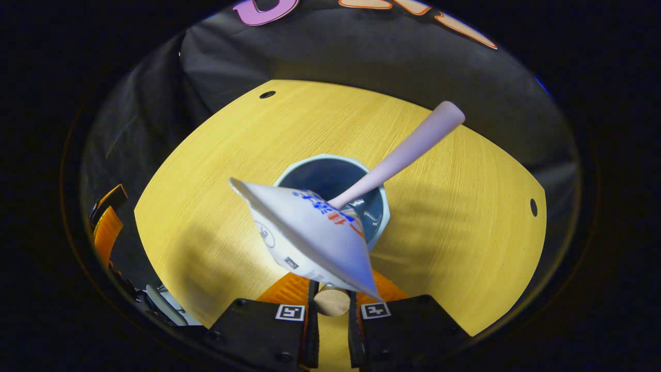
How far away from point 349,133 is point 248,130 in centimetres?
23.2

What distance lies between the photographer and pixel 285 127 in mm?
318

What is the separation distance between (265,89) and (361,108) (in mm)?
361

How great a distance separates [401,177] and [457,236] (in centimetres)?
14.2

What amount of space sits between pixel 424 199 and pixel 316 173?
185mm

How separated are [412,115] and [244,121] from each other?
42.2cm

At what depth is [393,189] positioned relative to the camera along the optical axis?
0.236m

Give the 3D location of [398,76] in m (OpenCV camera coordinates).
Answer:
(0.176, -0.332, 0.299)

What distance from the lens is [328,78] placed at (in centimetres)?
40.3

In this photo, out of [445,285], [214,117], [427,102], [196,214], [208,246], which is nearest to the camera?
[445,285]

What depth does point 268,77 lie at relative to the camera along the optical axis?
45.5 cm

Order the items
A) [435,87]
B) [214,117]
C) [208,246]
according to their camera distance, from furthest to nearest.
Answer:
[214,117]
[435,87]
[208,246]

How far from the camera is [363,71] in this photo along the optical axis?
12.96 inches

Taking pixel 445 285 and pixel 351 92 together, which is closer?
pixel 445 285

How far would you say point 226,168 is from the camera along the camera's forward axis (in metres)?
0.275

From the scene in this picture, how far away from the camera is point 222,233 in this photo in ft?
0.706

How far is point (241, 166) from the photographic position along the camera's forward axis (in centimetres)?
27.4

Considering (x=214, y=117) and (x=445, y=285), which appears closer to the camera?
(x=445, y=285)

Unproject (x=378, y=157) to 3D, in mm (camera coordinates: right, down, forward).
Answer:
(82, -64, 266)

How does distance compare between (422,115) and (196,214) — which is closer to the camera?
(196,214)

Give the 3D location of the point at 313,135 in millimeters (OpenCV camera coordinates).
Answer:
(-33, -121, 300)

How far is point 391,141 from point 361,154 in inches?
2.85

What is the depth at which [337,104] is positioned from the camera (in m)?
0.356
